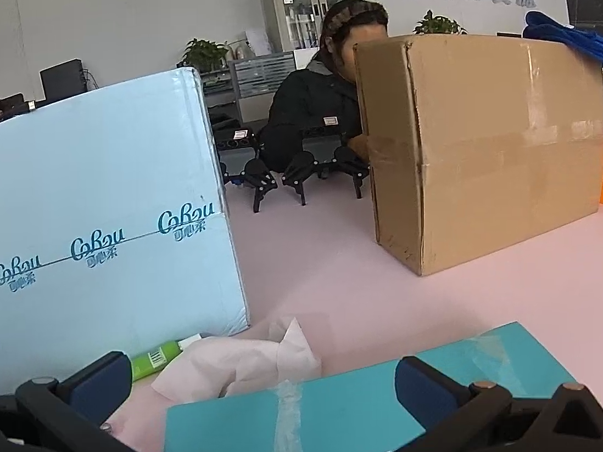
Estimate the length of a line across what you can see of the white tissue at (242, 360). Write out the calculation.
Real span ~ 14.5 cm
Edges: (155, 379), (308, 346)
Apparent span = sqrt((308 - 155)**2 + (379 - 346)**2) = 157 px
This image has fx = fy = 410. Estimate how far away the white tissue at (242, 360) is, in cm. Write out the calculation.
Depth = focal length * real span / apparent span = 410 * 14.5 / 157 = 37.9 cm
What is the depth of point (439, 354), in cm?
29.9
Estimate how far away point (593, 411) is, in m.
0.062
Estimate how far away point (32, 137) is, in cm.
30.0
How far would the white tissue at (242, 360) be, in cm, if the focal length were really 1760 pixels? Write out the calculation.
Depth = focal length * real span / apparent span = 1760 * 14.5 / 157 = 162.5 cm
